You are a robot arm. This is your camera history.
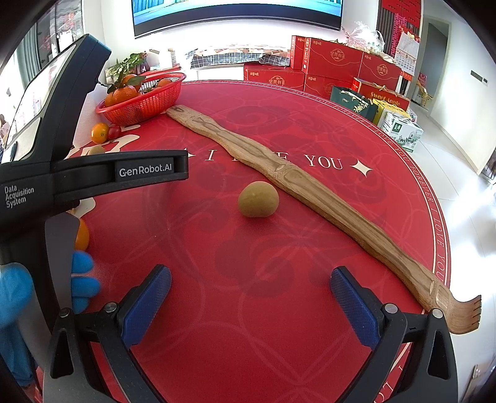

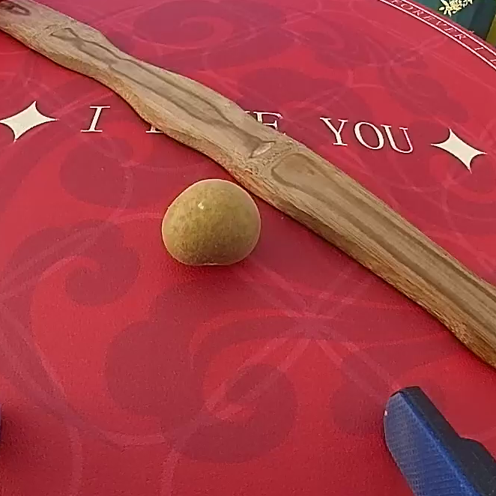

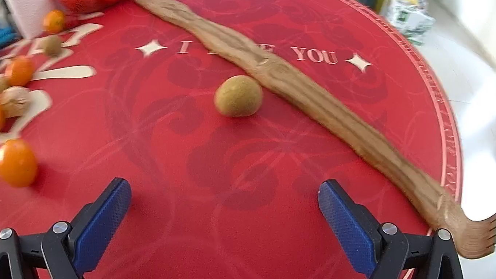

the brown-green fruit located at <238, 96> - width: 28 mm.
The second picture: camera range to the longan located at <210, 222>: 123 mm.
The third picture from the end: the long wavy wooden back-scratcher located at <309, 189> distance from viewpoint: 144 mm.
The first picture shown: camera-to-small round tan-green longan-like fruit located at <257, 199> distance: 122 mm.
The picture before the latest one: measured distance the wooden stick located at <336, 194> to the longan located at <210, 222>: 50 mm.
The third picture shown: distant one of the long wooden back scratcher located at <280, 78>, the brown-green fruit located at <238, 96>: The long wooden back scratcher.
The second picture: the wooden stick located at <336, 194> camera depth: 145 mm.
